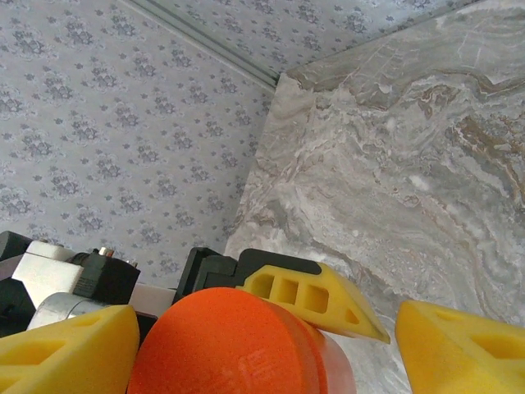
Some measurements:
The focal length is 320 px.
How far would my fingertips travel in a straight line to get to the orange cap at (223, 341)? Roughly 1.4 centimetres.
